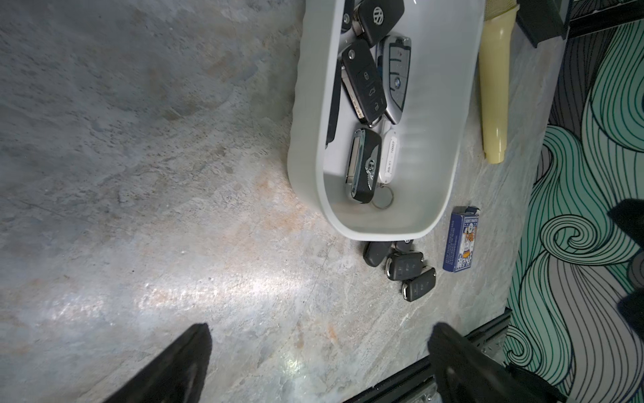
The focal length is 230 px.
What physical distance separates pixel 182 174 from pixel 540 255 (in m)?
0.854

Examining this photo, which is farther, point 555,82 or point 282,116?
point 555,82

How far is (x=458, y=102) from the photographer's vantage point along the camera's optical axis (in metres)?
0.217

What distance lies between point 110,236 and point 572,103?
0.949 metres

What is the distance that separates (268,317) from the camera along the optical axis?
0.202 metres

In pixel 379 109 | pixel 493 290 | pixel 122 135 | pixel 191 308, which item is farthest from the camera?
pixel 493 290

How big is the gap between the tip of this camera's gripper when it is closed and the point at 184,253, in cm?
11.3

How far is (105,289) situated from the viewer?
136 mm

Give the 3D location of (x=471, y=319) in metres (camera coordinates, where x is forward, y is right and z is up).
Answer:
(0.492, 0.336, -0.236)

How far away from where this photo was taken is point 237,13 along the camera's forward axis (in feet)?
0.498

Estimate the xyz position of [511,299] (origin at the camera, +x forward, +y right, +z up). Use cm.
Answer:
(65.3, 56.2, -25.9)

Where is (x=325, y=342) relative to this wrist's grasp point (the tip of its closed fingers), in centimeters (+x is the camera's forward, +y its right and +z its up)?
(15.3, 0.8, -9.1)

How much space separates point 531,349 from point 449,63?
31.00 inches

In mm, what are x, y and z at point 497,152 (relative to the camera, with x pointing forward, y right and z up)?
(378, 302, 82)

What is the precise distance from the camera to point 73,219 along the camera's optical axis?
0.406 feet

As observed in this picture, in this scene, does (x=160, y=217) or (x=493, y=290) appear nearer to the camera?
(x=160, y=217)

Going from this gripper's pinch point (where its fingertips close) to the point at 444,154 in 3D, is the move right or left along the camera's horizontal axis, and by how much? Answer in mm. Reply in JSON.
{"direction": "right", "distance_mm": 125}

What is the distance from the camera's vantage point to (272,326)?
206mm

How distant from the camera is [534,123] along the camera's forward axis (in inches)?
20.71

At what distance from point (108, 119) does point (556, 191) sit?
894 mm

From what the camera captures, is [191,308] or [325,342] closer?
[191,308]

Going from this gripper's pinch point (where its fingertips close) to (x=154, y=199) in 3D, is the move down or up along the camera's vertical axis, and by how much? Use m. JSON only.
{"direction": "up", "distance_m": 0.053}

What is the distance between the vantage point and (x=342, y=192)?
0.740ft

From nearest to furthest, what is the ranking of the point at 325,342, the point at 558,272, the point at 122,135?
the point at 122,135 < the point at 325,342 < the point at 558,272

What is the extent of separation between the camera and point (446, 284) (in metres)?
0.394

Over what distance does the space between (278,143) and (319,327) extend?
7.11 inches

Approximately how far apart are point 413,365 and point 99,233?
440mm
